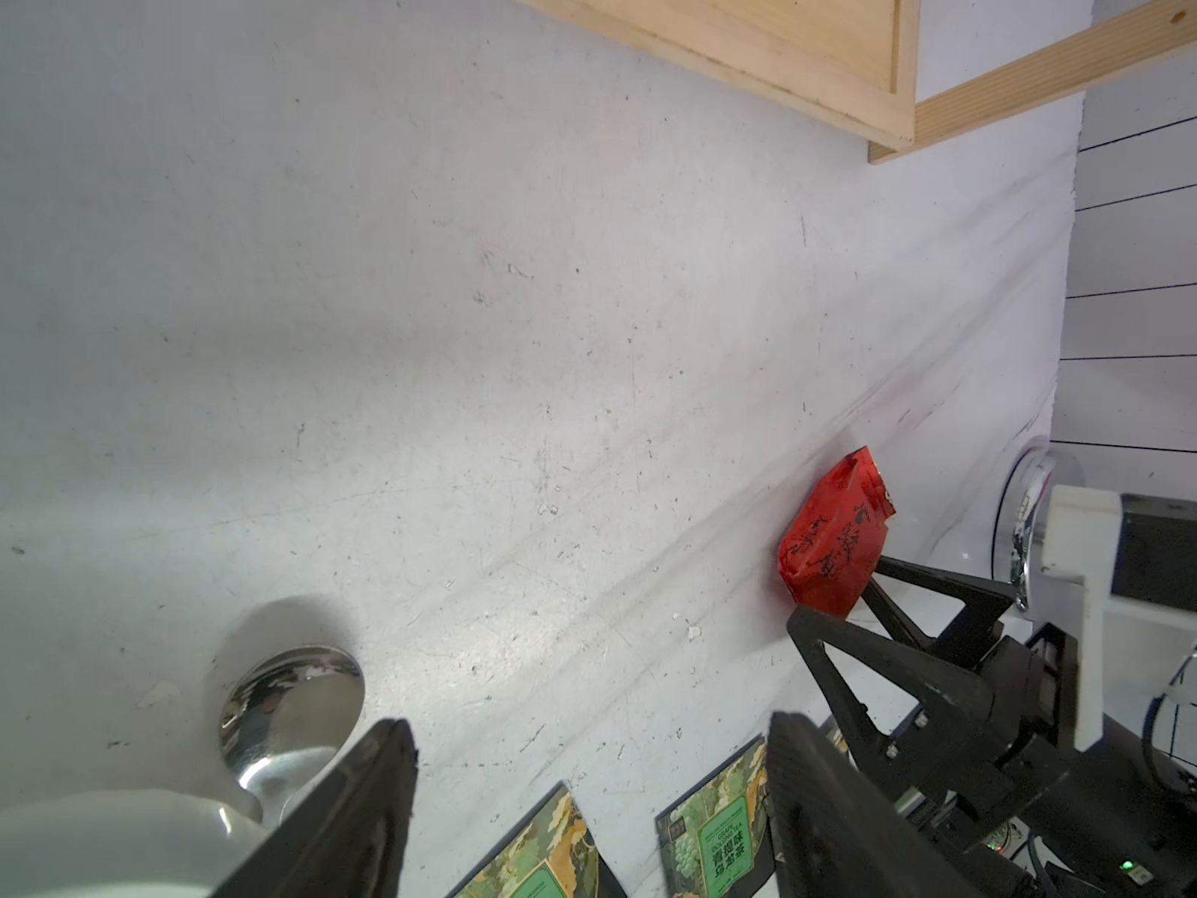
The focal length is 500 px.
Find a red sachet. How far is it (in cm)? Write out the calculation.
Pixel: (829, 553)
Endpoints: (801, 603), (877, 470)
Size in pixels = √((877 − 801)² + (603 − 470)²) = 153 px
True size ≈ 8.0 cm
Distance from the camera = focal length × true size ÷ size in pixels = 500 × 8.0 ÷ 153 = 26.1 cm
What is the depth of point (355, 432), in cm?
15.5
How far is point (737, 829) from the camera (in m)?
0.274
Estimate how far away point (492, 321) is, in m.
0.175
